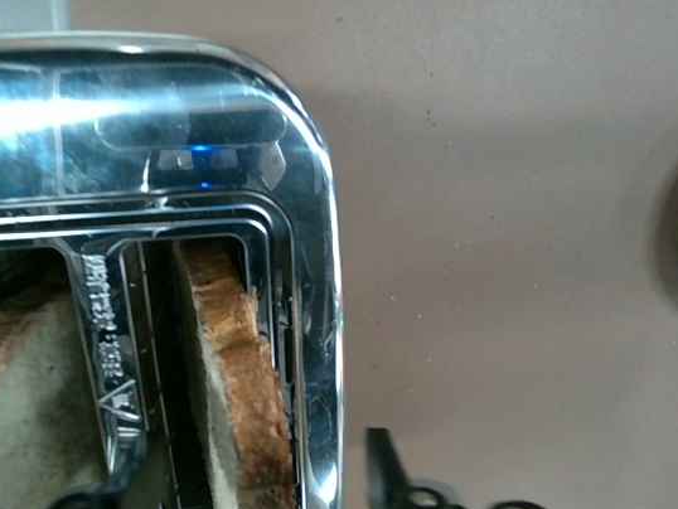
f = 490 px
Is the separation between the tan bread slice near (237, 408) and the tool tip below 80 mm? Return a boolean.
True
